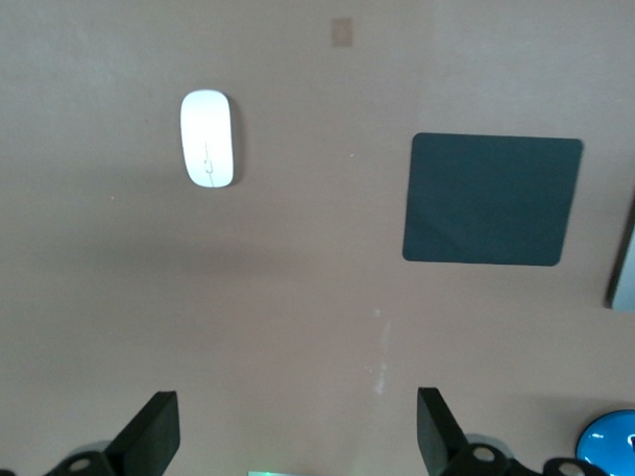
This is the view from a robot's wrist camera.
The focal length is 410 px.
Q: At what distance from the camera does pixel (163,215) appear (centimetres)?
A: 52.2 centimetres
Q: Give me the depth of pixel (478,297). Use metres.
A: 0.537 metres
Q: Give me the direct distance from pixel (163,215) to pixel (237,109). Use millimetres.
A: 165 millimetres
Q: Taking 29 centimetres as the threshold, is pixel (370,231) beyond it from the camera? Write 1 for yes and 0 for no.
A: 1
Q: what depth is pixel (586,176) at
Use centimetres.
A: 48.6 centimetres
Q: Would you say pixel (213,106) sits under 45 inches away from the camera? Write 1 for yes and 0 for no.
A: 1
